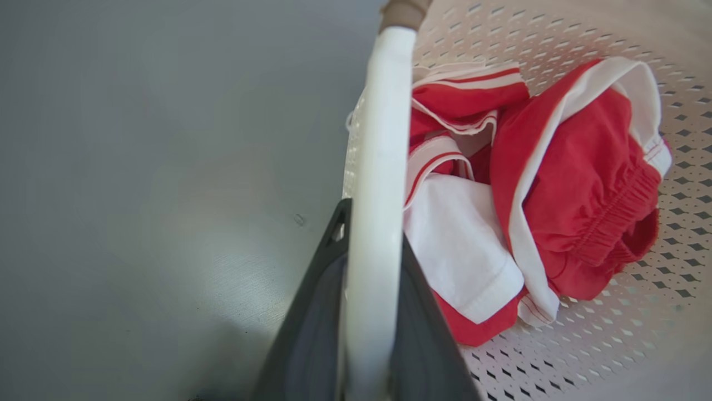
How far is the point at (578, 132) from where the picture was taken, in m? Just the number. 0.148
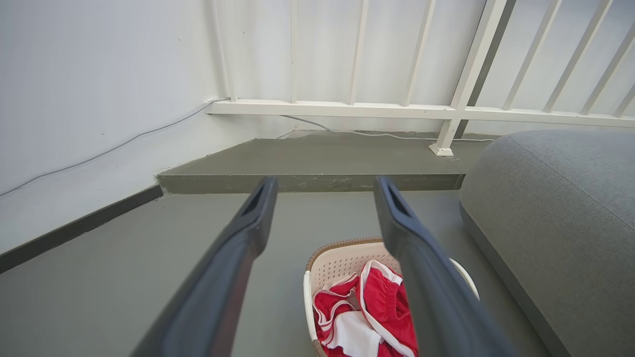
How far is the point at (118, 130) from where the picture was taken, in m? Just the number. 0.612
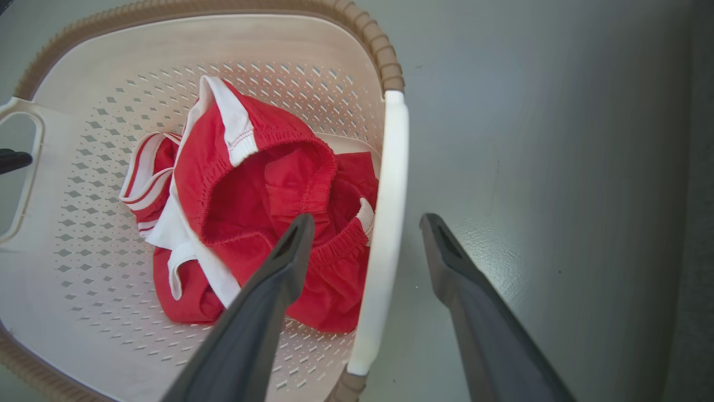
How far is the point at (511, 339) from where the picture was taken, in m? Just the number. 0.060
